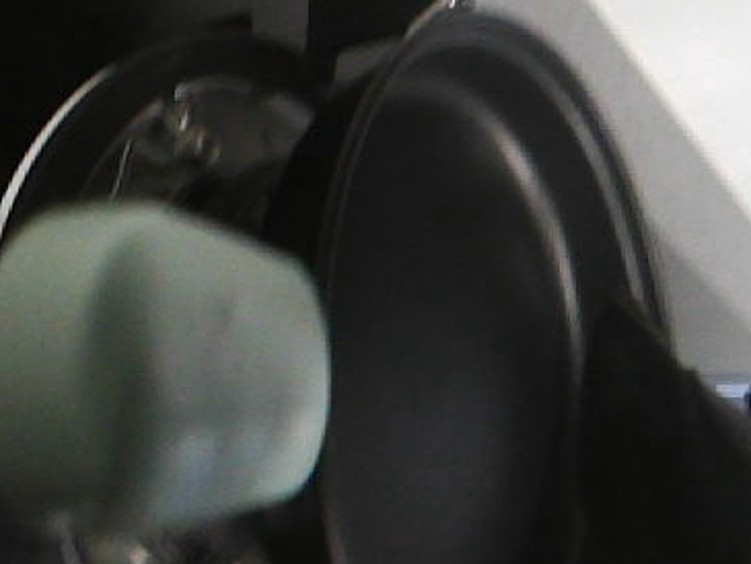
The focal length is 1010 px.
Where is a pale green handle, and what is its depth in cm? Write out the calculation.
Location: (151, 371)
Edge pixels: (149, 206), (149, 527)
Span in the image = 527 - 206 = 321 px
Real span ≈ 2.8 cm
Distance from the camera = focal length × real span / span in the image = 1010 × 2.8 / 321 = 8.8 cm
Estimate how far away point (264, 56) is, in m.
0.280
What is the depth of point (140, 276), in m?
0.088
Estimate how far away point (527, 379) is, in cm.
27.4
